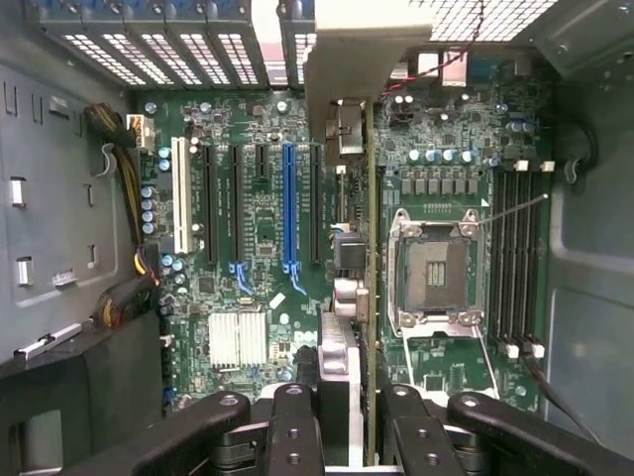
In this photo, of the point at (48, 49) and the point at (214, 186), the more distant one is the point at (214, 186).
The depth of the point at (628, 308) is 9.3in.
The distance from the camera to the point at (92, 26) comes out to 7.6in.
Of the point at (108, 86) and the point at (59, 203), the shallower in depth is the point at (59, 203).
Along the camera's viewing axis, the point at (410, 192) is 12.1in out.
Between the point at (214, 186) and the point at (628, 308), the distance is 11.4in.
The distance separating the point at (410, 192) and the point at (92, 26) is roughly 9.0in.
